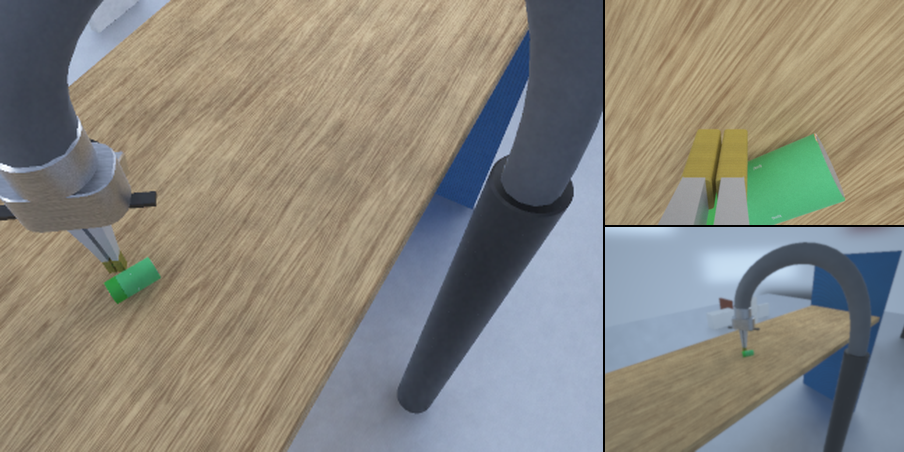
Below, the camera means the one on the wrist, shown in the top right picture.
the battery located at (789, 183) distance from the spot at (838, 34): 5 centimeters.
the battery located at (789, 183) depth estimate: 8 centimeters.
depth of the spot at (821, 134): 10 centimeters.
